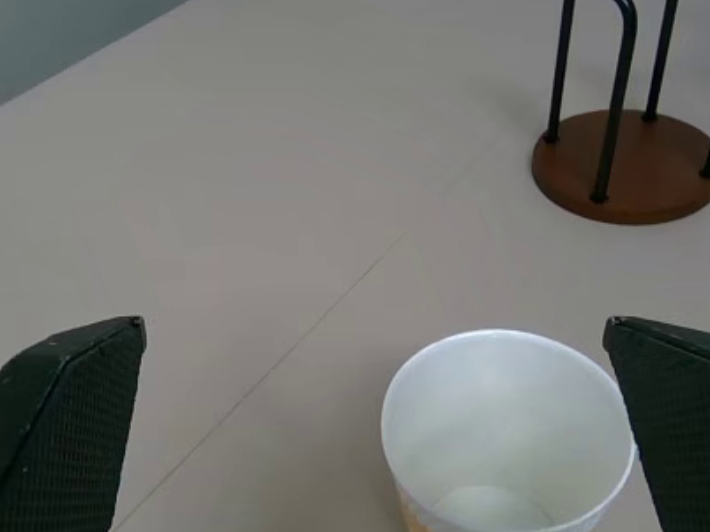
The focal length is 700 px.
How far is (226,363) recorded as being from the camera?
34.5 centimetres

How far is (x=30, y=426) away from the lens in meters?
0.064

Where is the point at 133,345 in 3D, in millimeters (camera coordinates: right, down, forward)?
(-32, 11, 97)

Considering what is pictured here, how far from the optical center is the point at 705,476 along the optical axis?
0.082 metres

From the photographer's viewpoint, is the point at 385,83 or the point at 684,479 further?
the point at 385,83

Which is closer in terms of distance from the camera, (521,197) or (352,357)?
(352,357)

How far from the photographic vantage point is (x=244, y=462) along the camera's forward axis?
0.988 feet

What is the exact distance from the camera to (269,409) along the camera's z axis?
1.058 feet

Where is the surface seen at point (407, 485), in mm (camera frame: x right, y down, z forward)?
(15, 62, 196)

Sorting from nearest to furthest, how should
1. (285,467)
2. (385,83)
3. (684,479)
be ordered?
1. (684,479)
2. (285,467)
3. (385,83)

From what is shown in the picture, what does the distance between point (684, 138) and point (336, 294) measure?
23.0 centimetres

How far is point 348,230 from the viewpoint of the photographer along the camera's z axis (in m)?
0.410

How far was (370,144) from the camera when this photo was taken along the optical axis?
471 millimetres

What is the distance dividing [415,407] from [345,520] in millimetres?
76

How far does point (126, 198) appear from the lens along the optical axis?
45.6 cm

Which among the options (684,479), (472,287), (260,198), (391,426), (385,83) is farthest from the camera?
(385,83)

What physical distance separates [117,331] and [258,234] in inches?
12.83

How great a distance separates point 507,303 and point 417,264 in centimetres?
5.4

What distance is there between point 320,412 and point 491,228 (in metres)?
0.151

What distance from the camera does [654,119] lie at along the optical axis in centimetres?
44.3

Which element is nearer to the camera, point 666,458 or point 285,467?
point 666,458

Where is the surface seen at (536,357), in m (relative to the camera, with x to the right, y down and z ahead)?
(0.058, 0.030, 0.227)
